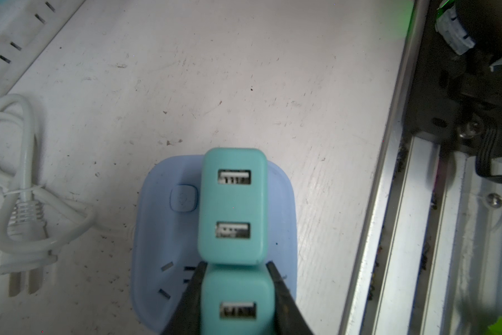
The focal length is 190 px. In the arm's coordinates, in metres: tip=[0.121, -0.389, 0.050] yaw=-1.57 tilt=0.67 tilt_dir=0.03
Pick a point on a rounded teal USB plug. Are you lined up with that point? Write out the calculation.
Rounded teal USB plug: pixel (238, 315)
Going straight down, the gripper lands at: (233, 272)
Error right in the picture ~ 0.002 m
Error up in the picture ~ -0.004 m
Picture right, in the arm's axes = (cos(yaw), sin(yaw)) = (cos(-1.57), sin(-1.57)) = (0.001, -1.000)
Picture up, in the arm's axes = (-sin(yaw), cos(yaw)) = (1.000, 0.001)
Move = error right * picture right + error up * picture up = 0.002 * (0.001, -1.000) + (-0.004) * (1.000, 0.001) = (-0.004, -0.002) m
Target = tip + move = (0.121, -0.389) + (-0.004, -0.002) = (0.117, -0.391) m
Distance to move = sqrt((-0.004)**2 + (-0.002)**2) = 0.004 m
Lined up (within 0.02 m)? 0.004 < 0.02, so yes
